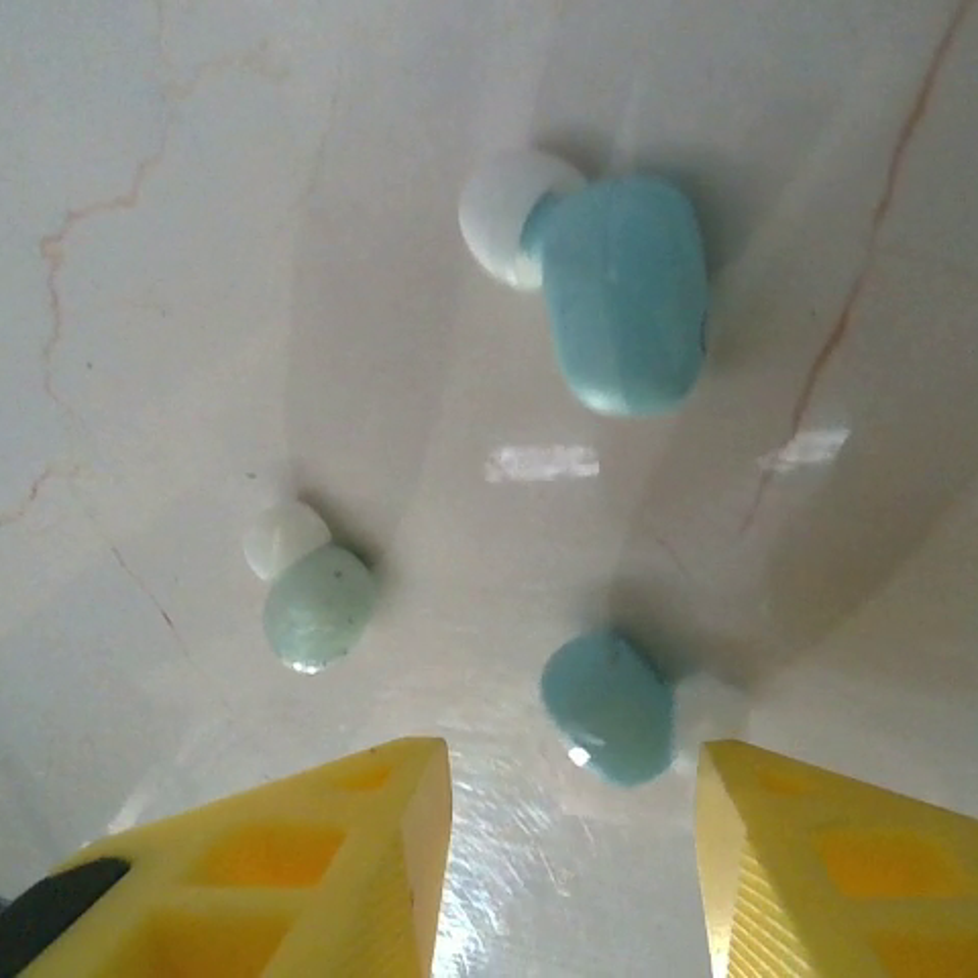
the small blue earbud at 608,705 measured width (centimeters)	1.6
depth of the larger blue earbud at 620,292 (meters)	0.068
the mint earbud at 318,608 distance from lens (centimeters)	11.4
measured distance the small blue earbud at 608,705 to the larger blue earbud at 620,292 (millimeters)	57
